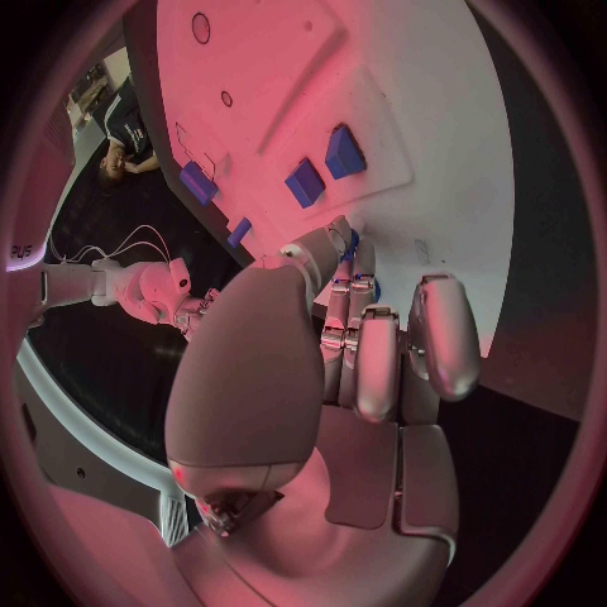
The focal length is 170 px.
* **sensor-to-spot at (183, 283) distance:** 307mm
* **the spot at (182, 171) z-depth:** 201mm
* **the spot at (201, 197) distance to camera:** 226mm
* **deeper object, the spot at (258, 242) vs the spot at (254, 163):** the spot at (258, 242)
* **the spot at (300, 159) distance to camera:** 107mm
